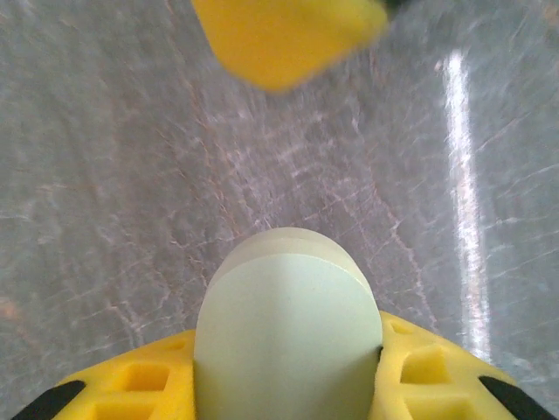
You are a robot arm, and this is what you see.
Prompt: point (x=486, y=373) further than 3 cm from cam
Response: Yep

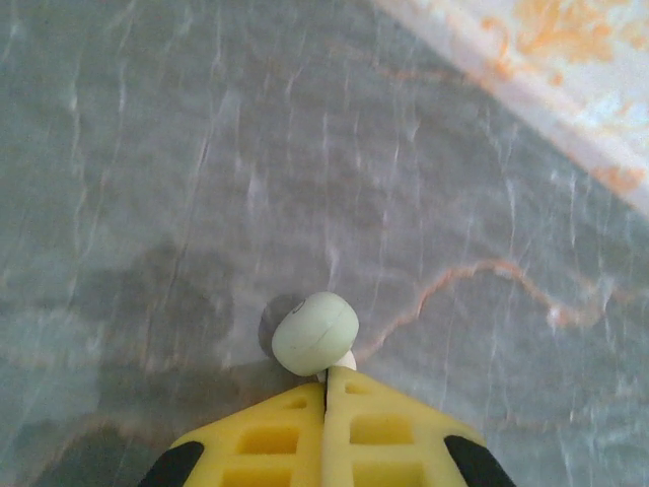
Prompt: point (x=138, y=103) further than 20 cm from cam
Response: Nope

